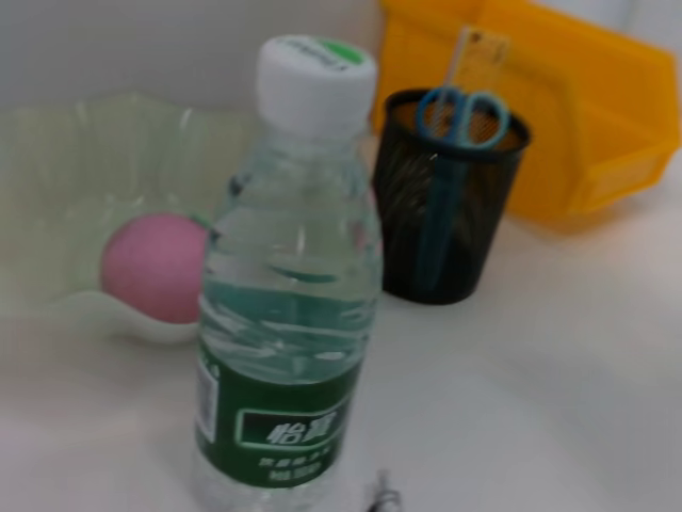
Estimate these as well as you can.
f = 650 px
I'd like the distance from the camera to the point at (188,175). I need it in centimeters. Return JSON.
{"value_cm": 42.7}
Measure the point at (633,448) to the point at (629,107), straight line. I need it in centimeters. Return JSON.
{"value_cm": 31.8}
What is the distance between the point at (174,171) and the point at (107,261), measured point to point? I need it in centimeters. Return JSON.
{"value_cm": 13.5}
Could you estimate how far the point at (629,107) is from the camera? I need it in centimeters. Return JSON.
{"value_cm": 53.2}
Which is at less depth: the point at (174,171) or the point at (633,448)? Return JSON.
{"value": "point at (633,448)"}
